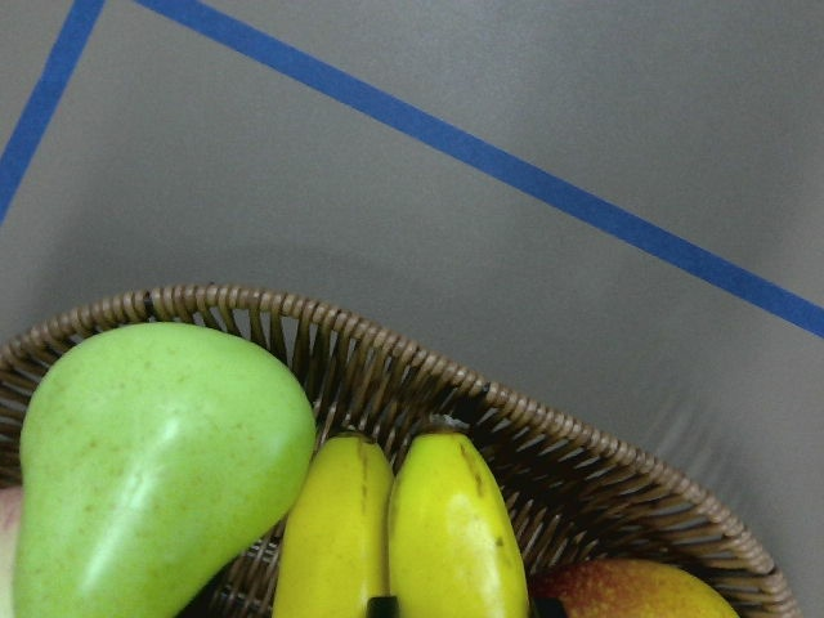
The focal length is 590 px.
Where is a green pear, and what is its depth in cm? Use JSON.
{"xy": [168, 440], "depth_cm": 14.7}
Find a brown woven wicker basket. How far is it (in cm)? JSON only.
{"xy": [587, 496], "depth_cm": 20.8}
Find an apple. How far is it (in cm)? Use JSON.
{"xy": [605, 586], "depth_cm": 18.8}
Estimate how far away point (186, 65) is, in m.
0.215
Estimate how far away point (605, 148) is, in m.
0.221
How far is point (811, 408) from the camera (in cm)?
22.7
